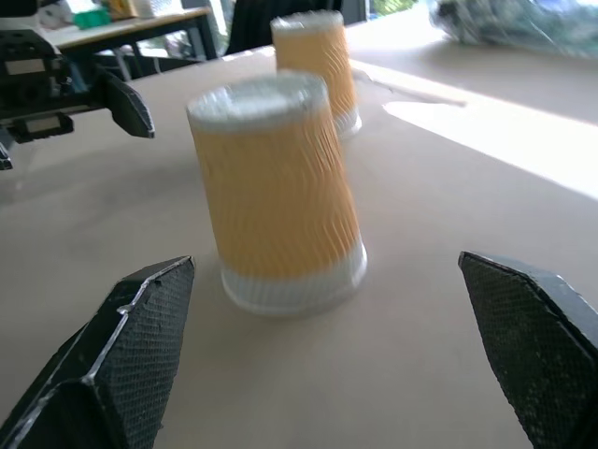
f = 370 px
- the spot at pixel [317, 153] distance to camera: 145 mm.
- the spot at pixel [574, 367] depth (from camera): 60 mm.
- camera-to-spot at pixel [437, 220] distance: 198 mm.
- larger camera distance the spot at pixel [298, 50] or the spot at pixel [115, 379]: The spot at pixel [298, 50].
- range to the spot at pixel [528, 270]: 77 mm.
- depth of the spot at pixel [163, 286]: 81 mm.
